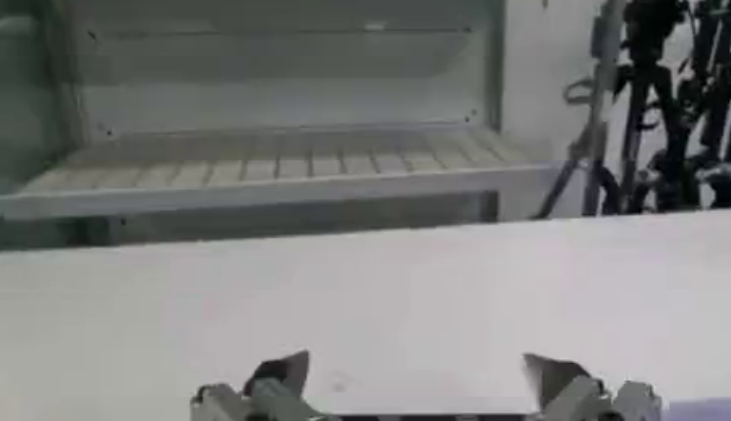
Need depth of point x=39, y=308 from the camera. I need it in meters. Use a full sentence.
Relative to the camera, point x=39, y=308 sits at a depth of 0.394 m.
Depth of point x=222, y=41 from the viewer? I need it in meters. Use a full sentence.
Point x=222, y=41 is at a depth of 1.143 m.
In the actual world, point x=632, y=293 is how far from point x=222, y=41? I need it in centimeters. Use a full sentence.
The real-world distance between point x=632, y=293 and point x=222, y=41 is approximately 99.3 cm.
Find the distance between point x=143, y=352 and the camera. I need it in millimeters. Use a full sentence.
In camera coordinates, point x=143, y=352 has a depth of 338 mm.
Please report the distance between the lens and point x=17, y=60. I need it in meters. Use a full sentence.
Seen from the camera, point x=17, y=60 lies at a depth of 0.971 m.
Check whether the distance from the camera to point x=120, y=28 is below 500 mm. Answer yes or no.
No
